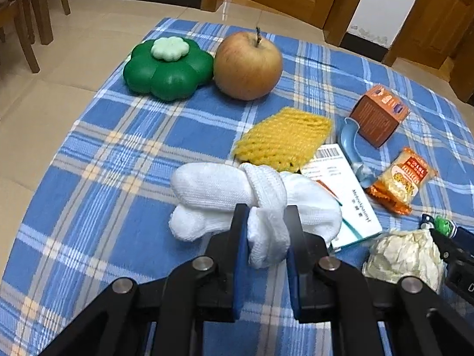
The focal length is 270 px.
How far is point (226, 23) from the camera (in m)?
1.561
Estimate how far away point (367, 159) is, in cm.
26.1
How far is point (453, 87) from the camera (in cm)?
200.7
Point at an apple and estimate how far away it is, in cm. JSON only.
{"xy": [247, 68], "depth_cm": 23.1}
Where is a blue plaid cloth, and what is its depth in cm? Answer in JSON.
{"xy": [93, 225], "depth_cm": 14.7}
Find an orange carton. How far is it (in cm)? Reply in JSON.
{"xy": [378, 112], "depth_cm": 25.6}
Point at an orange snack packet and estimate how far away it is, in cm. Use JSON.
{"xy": [399, 182], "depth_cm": 22.1}
